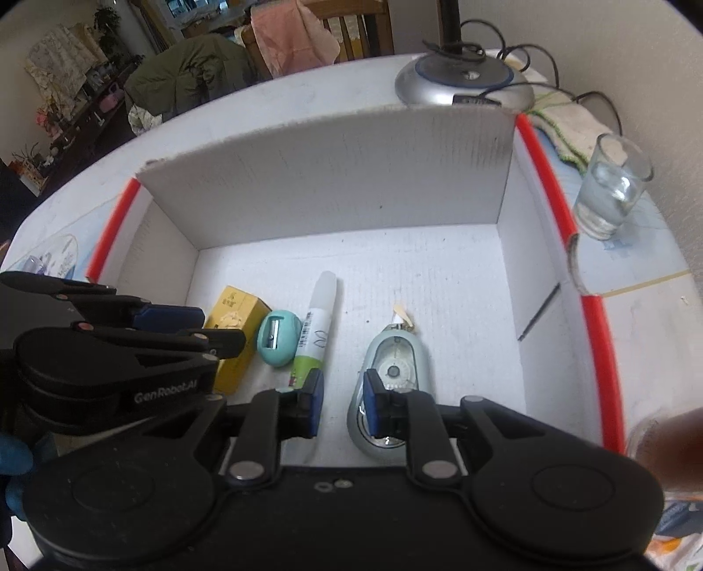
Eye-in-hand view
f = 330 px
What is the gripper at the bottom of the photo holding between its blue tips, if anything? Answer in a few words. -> Nothing at all
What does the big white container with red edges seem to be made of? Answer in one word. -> Cardboard
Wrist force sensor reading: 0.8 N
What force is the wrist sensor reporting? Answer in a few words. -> 0.8 N
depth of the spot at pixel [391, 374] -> Around 7.8 inches.
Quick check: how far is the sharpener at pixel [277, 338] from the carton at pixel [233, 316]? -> Around 1.4 inches.
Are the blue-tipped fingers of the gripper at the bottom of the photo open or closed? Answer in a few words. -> They are open
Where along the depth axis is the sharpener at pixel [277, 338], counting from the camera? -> Around 8.7 inches.
